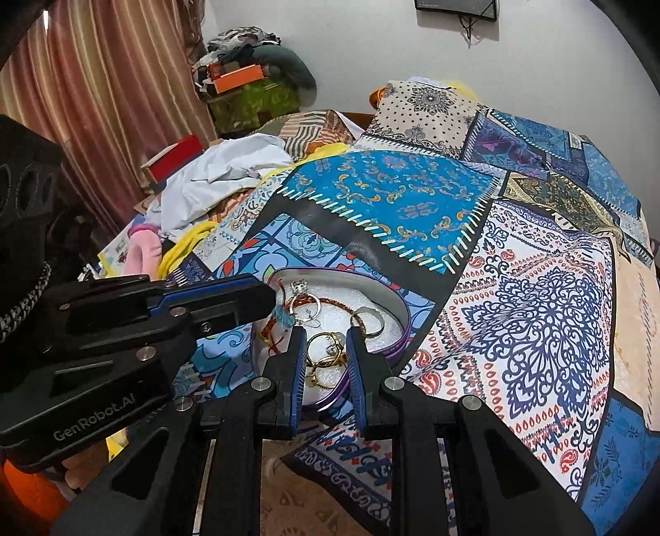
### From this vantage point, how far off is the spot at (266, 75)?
1115 millimetres or so.

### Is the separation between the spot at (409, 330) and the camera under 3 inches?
no

